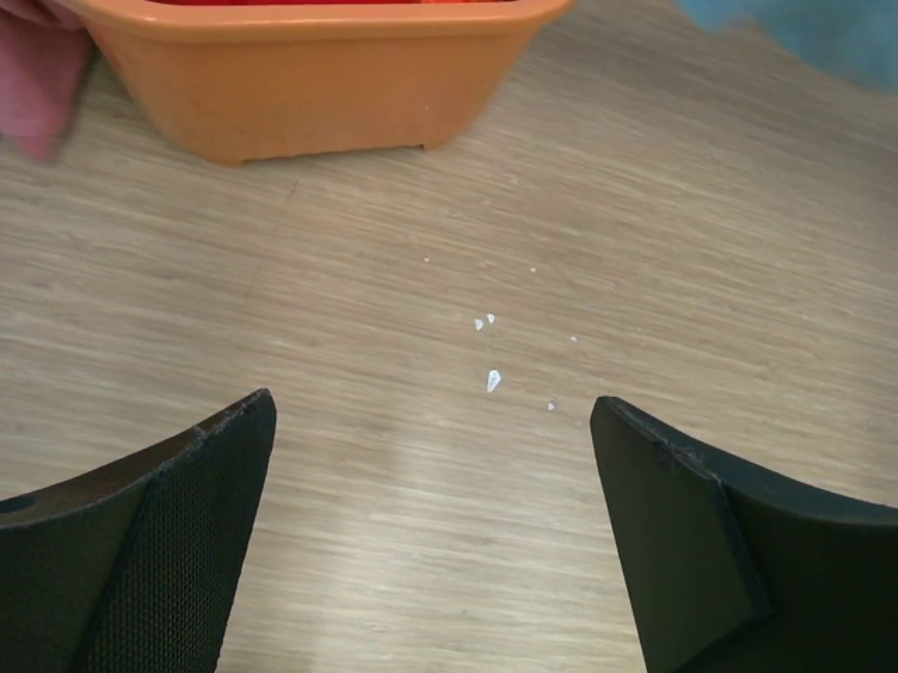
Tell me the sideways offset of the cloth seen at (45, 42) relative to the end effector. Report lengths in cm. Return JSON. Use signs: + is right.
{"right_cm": -24.3}
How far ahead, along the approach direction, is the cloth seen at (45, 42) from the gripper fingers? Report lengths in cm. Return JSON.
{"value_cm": 27.5}
